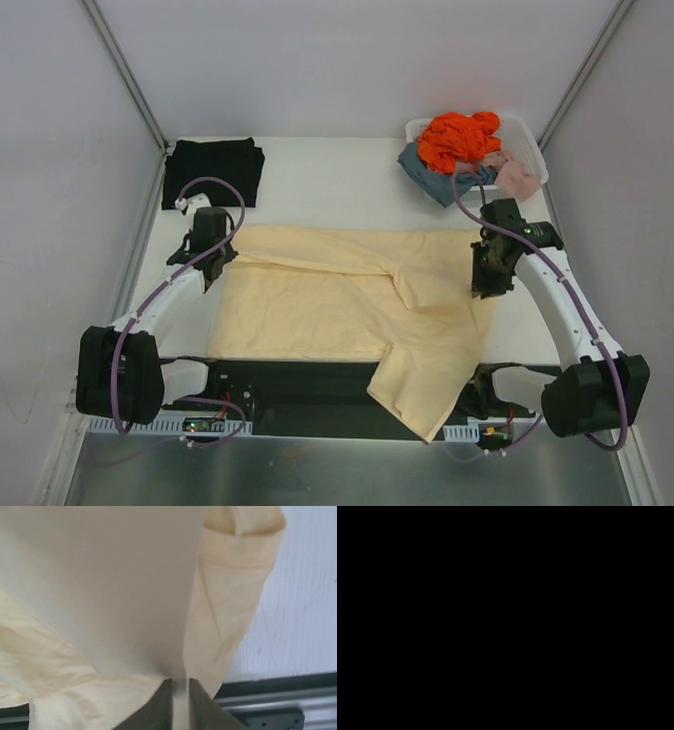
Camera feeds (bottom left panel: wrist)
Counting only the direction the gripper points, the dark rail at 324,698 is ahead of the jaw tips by 86mm.
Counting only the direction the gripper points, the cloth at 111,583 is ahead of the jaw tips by 116mm.
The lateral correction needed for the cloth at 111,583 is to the left.
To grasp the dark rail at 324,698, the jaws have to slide right.
